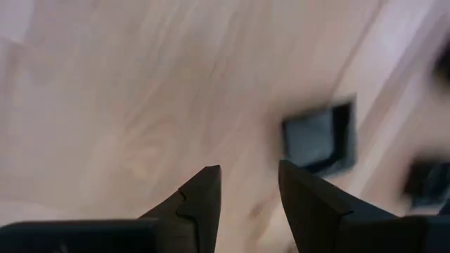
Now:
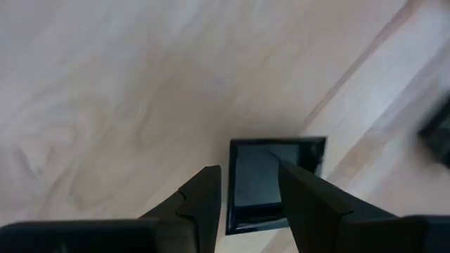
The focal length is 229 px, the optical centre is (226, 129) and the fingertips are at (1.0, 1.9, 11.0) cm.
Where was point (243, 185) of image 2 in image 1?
[296, 151]
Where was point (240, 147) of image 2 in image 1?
[288, 125]
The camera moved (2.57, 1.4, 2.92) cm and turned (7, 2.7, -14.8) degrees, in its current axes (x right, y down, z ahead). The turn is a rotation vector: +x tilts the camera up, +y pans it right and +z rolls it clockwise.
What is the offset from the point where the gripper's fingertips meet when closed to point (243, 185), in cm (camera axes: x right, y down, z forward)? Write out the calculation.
Match in image 1: (296, 151)
Lens distortion: small
Corrected for the turn = (296, 151) rotated by (-7, -2.7, 14.8) degrees = (274, 195)
Parallax in x = 274 - 243 = 31 px
Pixels from centre = 274 - 226 = 48 px
Depth = (focal length × move right - pixels from centre × move ahead) / parallax = (229 × 2.57 - 48 × 2.92) / 31 = (588.53 - 140.16) / 31 = 448.37 / 31 = 14.5 cm
Right of the camera = (x - centre x) × depth / focal length = (243 - 226) × 14.5 / 229 = 1.1 cm
Down from the camera = (y - centre y) × depth / focal length = (185 - 129) × 14.5 / 229 = 3.5 cm
Offset = (right, down, depth) - fingertips = (1.1, 3.5, 14.5) - (1.0, 1.9, 11.0) = (0.1, 1.6, 3.5) cm
Is that point where the fingertips would close? no
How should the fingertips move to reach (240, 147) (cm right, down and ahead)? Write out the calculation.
Match in image 1: (288, 125)
Lens distortion: small
Corrected for the turn = (288, 125) rotated by (-7, -2.7, 14.8) degrees = (273, 167)
Parallax in x = 273 - 240 = 33 px
Pixels from centre = 273 - 226 = 47 px
Depth = (focal length × move right - pixels from centre × move ahead) / parallax = (229 × 2.57 - 47 × 2.92) / 33 = (588.53 - 137.24) / 33 = 451.29 / 33 = 13.7 cm
Right of the camera = (x - centre x) × depth / focal length = (240 - 226) × 13.7 / 229 = 0.8 cm
Down from the camera = (y - centre y) × depth / focal length = (147 - 129) × 13.7 / 229 = 1.1 cm
Offset = (right, down, depth) - fingertips = (0.8, 1.1, 13.7) - (1.0, 1.9, 11.0) = (-0.2, -0.8, 2.7) cm
Is that point where the fingertips would close? no
